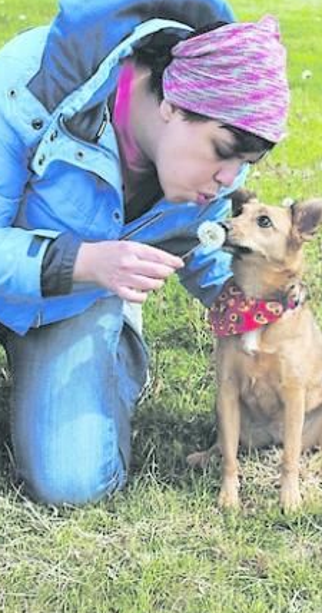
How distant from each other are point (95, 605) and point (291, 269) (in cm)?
94

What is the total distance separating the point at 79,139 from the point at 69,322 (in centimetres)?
59

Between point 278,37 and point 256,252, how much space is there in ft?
1.77

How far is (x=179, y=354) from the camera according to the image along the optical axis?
3936 millimetres

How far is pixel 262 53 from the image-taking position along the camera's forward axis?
2.62m

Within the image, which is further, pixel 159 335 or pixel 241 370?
pixel 159 335

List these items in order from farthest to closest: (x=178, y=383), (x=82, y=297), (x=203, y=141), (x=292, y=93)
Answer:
(x=292, y=93)
(x=178, y=383)
(x=82, y=297)
(x=203, y=141)

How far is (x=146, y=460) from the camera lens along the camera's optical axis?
335 cm

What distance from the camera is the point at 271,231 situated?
9.73 feet

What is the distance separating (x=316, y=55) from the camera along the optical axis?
884 centimetres

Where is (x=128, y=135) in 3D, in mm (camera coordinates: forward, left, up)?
(2997, 80, 416)

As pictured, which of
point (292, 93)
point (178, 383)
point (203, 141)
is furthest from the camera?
point (292, 93)

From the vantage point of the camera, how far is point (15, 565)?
2871mm

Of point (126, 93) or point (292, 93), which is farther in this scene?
point (292, 93)

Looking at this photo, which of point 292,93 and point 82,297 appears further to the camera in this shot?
point 292,93

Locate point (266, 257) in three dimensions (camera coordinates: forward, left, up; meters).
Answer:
(3.00, -0.26, 0.12)

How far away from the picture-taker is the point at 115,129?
2.99 metres

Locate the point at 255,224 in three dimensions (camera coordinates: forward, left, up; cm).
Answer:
(298, -23, 20)

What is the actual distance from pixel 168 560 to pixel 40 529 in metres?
0.34

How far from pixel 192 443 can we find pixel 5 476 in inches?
22.3

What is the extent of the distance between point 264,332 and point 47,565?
0.78m

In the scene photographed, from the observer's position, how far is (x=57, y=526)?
304 centimetres

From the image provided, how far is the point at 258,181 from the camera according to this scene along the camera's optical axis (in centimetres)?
548
